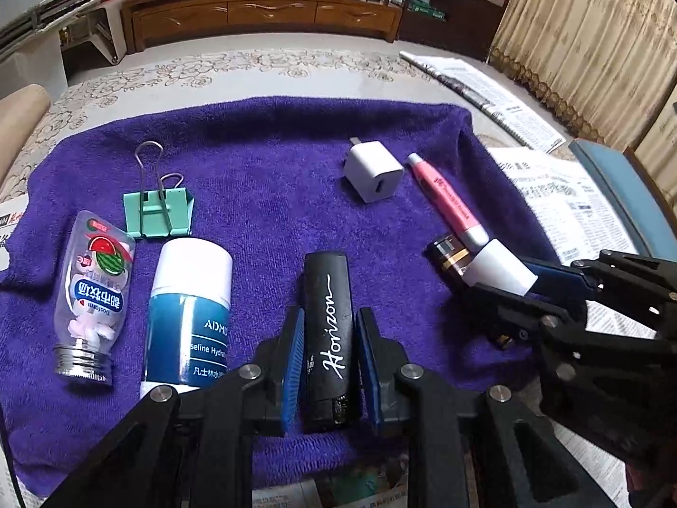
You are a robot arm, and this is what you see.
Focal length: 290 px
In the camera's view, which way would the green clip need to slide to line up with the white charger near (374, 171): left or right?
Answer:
Right
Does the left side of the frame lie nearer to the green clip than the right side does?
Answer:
Yes
